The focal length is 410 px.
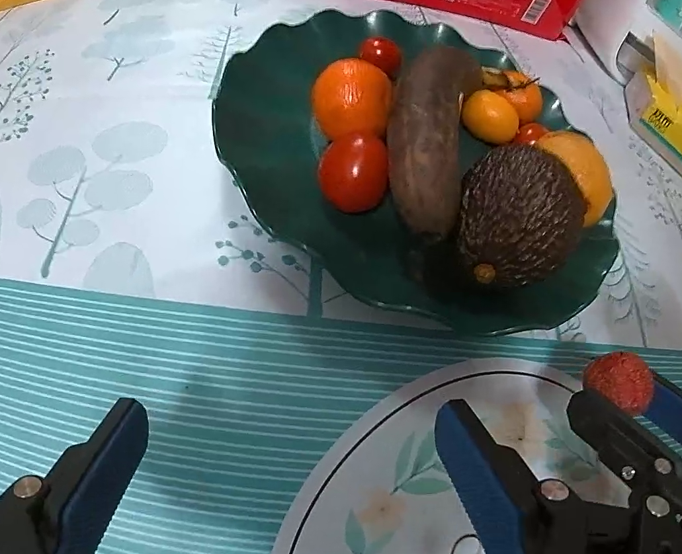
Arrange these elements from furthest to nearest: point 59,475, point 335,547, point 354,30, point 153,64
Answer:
1. point 354,30
2. point 153,64
3. point 335,547
4. point 59,475

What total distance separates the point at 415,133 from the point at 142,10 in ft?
0.925

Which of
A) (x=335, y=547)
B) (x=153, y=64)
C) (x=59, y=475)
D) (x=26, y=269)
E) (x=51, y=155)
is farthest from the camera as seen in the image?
(x=153, y=64)

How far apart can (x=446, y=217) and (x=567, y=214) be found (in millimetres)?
54

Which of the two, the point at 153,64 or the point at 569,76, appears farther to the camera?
the point at 569,76

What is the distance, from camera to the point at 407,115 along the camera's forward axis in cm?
16.8

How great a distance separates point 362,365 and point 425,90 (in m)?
0.127

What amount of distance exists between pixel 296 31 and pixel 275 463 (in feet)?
0.816

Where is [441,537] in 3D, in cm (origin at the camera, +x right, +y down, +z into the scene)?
(4.4, 10.4, 13.7)

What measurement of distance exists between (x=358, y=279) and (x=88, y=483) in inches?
4.55

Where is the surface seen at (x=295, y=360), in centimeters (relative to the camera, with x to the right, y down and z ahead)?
(-1.8, 3.3, 16.0)

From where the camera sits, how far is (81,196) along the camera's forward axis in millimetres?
175

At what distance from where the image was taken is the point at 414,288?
166 millimetres

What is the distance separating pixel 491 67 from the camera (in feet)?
0.864

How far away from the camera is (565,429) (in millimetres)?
168

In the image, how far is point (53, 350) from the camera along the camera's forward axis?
139mm

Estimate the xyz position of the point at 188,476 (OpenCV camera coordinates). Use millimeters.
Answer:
(-55, 75, 131)

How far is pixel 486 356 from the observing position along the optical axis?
17.7cm

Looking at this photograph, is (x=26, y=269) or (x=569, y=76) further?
(x=569, y=76)

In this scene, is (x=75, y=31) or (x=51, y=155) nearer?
(x=51, y=155)

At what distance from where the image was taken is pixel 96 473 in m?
0.070

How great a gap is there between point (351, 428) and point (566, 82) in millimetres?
381

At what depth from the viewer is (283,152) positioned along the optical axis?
0.640 ft
